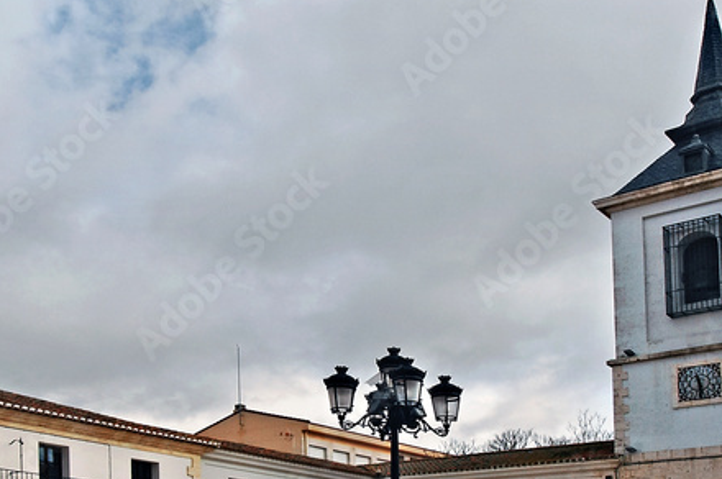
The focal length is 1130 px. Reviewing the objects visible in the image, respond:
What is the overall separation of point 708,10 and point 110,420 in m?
21.5

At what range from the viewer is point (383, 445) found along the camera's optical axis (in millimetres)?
53896

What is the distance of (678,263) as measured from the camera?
102ft

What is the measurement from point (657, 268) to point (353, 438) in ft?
73.4

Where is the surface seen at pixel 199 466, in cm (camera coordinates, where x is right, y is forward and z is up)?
(-451, 3159, -638)

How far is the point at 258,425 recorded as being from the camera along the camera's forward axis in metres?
46.7

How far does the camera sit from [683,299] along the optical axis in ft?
101

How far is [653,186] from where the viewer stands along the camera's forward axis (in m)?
31.8

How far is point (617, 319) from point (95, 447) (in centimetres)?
1477

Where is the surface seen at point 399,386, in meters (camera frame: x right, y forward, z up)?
(0.45, 13.05, -1.71)

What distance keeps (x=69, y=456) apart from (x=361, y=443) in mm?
23877

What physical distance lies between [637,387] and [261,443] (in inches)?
772

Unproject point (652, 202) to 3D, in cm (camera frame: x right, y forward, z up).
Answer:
(829, 3189, 104)

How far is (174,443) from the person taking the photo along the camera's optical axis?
3082 centimetres

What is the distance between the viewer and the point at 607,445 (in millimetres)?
32916

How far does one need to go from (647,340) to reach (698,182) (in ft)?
15.0

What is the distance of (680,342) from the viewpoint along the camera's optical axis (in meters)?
30.5

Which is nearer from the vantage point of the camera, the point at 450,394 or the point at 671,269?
the point at 450,394

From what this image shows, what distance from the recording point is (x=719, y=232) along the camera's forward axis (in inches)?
1193
